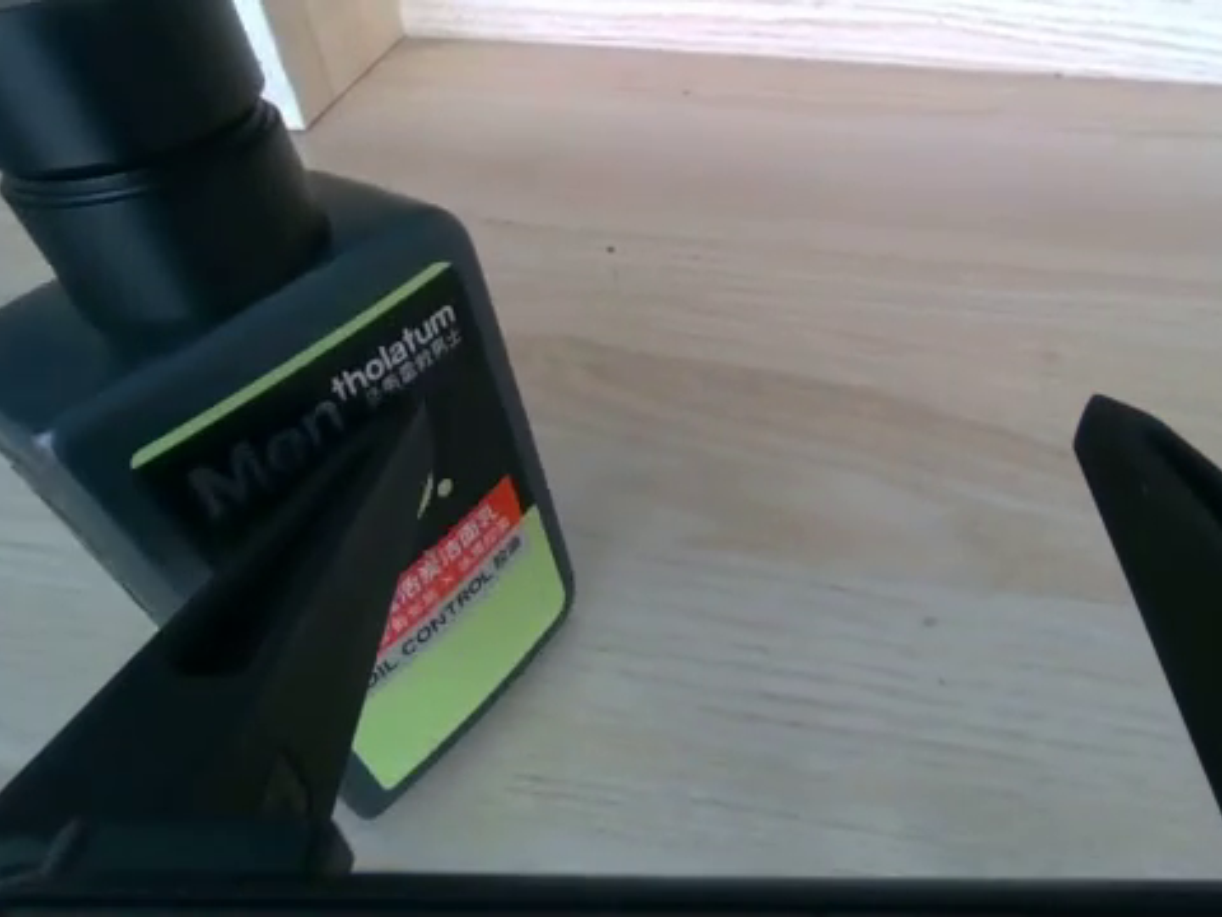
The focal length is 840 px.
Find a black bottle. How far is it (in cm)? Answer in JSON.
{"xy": [263, 301], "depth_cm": 10.2}
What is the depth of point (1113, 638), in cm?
18.4
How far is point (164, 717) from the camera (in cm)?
7.0
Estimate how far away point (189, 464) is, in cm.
9.7
